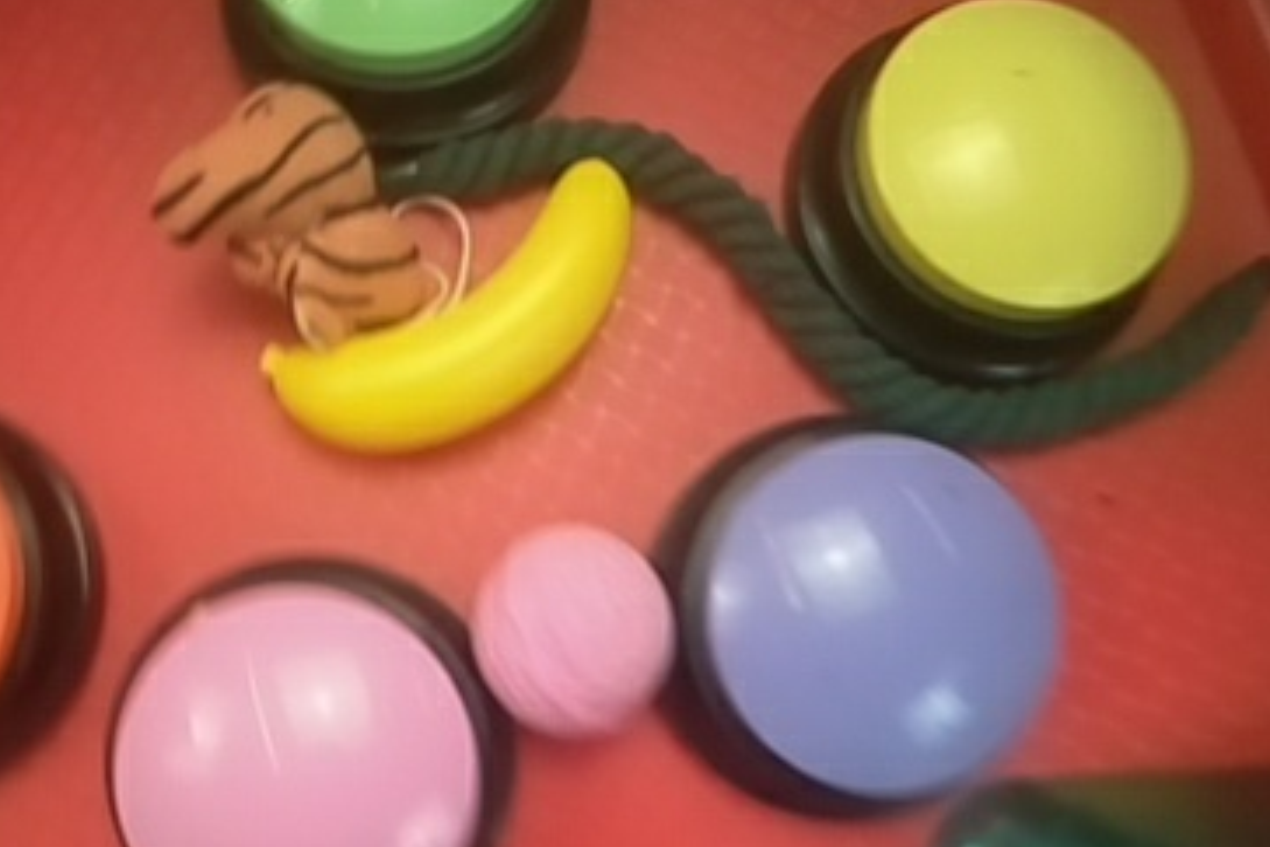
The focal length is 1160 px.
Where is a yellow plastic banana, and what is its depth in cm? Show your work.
Pixel: (421, 383)
Opposite edges: (309, 429), (632, 233)
Size in pixels = √((632 − 309)² + (429 − 233)²) = 378 px
Actual size ≈ 8.3 cm
Distance from the camera = focal length × actual size ÷ size in pixels = 1160 × 8.3 ÷ 378 = 25.5 cm
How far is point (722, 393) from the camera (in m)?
0.262
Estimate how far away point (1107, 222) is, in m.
0.233
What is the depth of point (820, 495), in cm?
22.7
